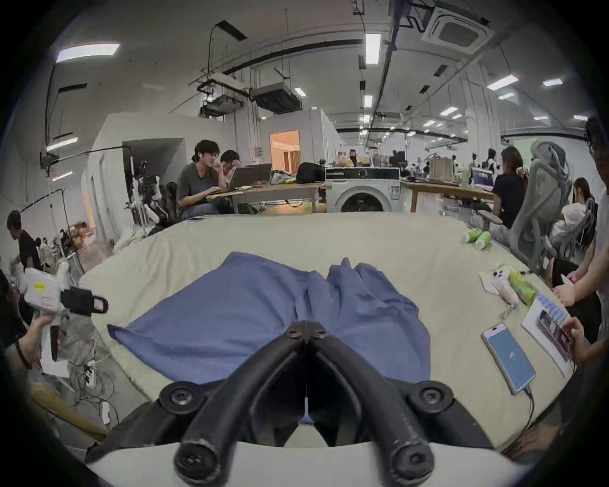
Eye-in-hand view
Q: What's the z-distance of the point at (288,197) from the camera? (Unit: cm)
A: 142.6 cm
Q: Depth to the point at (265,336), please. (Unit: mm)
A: 274 mm
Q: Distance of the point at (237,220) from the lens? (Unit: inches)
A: 43.3 in
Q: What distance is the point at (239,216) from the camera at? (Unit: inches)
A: 48.3 in
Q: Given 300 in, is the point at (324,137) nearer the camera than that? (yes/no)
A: Yes
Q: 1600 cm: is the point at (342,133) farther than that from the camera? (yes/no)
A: No
